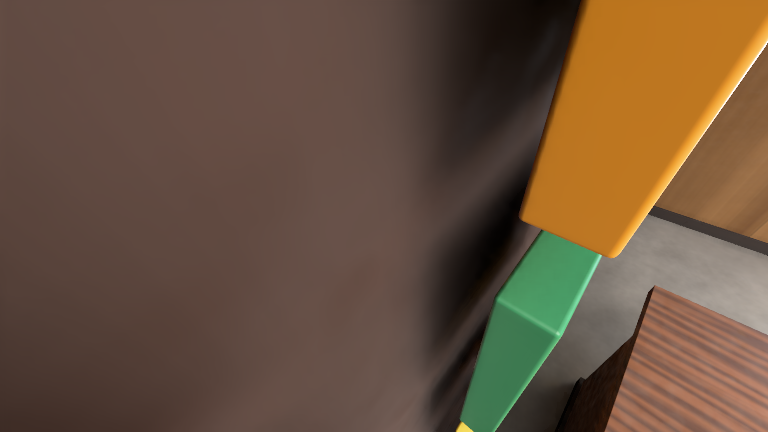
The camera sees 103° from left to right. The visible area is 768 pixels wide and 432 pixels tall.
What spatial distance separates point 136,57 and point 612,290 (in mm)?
3054

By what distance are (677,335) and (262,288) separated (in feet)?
5.370

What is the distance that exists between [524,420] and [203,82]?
238.9cm

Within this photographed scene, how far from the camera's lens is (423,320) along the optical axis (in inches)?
7.79

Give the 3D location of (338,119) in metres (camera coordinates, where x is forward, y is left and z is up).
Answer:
(0.075, 0.011, 0.023)

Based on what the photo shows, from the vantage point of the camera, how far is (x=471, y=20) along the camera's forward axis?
0.099 meters

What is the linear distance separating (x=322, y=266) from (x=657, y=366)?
150.8 cm

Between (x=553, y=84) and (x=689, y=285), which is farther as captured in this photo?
(x=689, y=285)

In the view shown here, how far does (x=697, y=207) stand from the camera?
2642mm

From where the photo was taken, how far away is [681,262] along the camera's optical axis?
2526mm

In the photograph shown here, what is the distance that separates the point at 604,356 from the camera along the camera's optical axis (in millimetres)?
2081

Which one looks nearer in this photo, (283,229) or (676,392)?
(283,229)

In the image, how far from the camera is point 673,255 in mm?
2580

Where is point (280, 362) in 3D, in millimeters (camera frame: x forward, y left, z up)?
(99, 33, -47)

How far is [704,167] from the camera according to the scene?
2.456 meters

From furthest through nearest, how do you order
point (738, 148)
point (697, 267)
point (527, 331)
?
point (697, 267)
point (738, 148)
point (527, 331)

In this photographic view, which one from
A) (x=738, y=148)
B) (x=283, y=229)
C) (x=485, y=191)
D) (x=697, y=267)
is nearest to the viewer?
(x=283, y=229)

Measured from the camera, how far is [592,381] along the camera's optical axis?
169.8 cm

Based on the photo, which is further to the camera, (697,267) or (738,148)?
(697,267)

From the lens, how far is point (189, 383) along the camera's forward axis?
0.074m

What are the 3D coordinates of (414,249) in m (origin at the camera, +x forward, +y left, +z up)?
(0.141, -0.014, -0.015)

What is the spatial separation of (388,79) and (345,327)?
0.301ft

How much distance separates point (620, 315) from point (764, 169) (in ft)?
4.864
